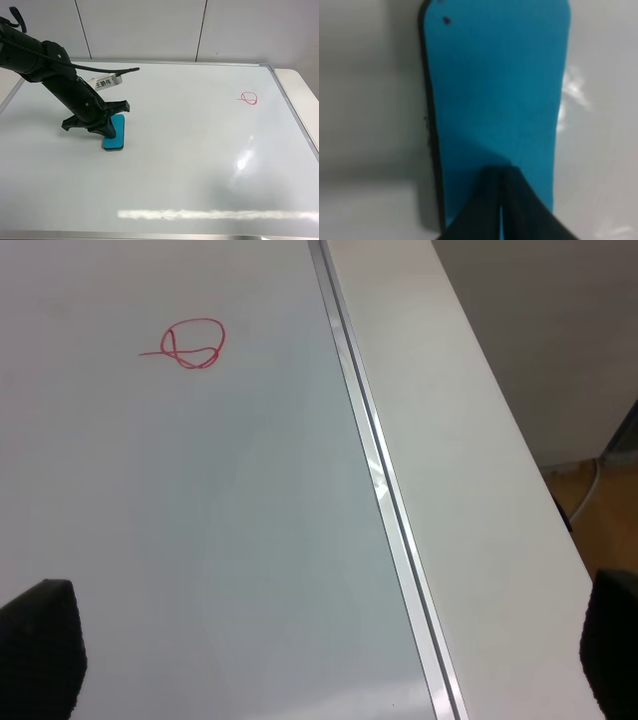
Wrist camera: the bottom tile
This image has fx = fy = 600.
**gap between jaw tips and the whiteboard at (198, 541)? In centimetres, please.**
28.9cm

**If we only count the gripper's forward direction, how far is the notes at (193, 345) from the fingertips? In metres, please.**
0.417m

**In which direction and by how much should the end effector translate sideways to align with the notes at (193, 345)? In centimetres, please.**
left by 10.8cm

